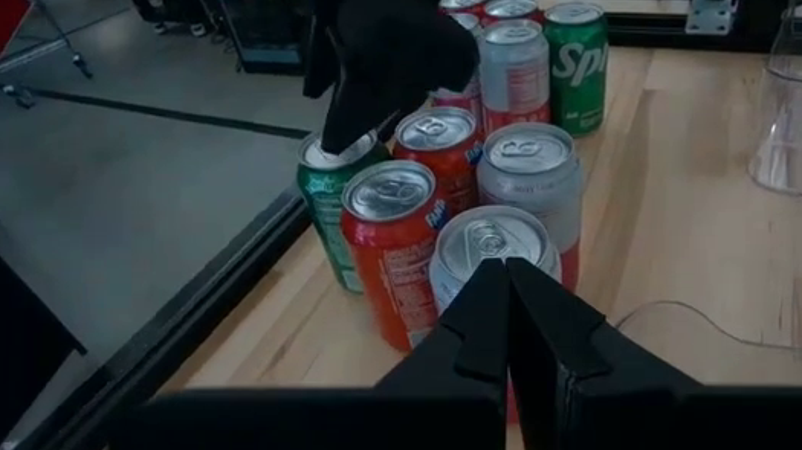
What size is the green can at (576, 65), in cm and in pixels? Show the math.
Real span ≈ 12.8 cm
Edge pixels: (576, 2), (576, 135)
Apparent span = 135 - 2 = 133 px
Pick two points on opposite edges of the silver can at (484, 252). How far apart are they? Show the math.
Real span ≈ 6.0 cm
Edge pixels: (429, 269), (546, 235)
Apparent span = √((546 - 429)² + (269 - 235)²) = 122 px
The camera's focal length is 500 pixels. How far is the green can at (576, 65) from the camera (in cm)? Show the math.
Distance = focal length × real span / apparent span = 500 × 12.8 / 133 = 48.1 cm
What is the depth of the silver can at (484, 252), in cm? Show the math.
Distance = focal length × real span / apparent span = 500 × 6.0 / 122 = 24.6 cm
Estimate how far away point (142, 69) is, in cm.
333.2
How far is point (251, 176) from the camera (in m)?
2.13
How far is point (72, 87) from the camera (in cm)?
324.2
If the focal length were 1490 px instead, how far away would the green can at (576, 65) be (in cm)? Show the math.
Distance = focal length × real span / apparent span = 1490 × 12.8 / 133 = 143.4 cm
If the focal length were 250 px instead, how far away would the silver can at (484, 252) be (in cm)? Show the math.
Distance = focal length × real span / apparent span = 250 × 6.0 / 122 = 12.3 cm
